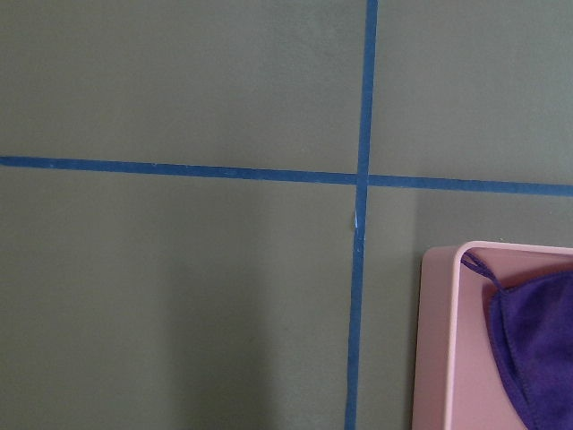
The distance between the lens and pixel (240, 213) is 38.3 cm.
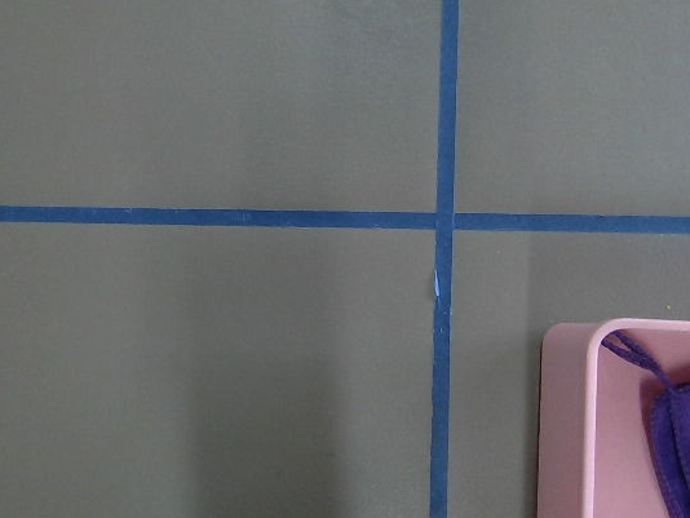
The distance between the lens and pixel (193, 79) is 36.6 cm.
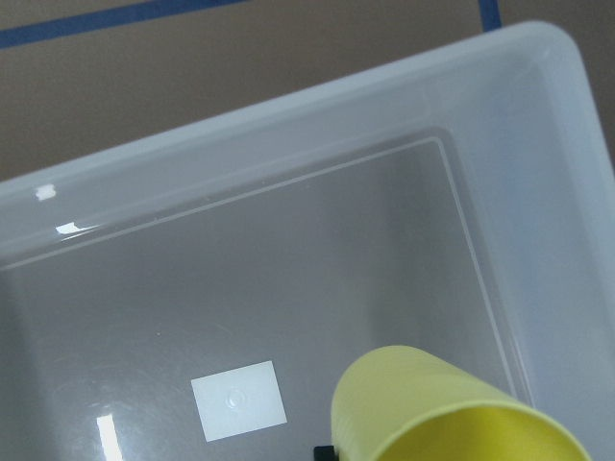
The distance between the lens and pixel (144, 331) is 24.0 cm.
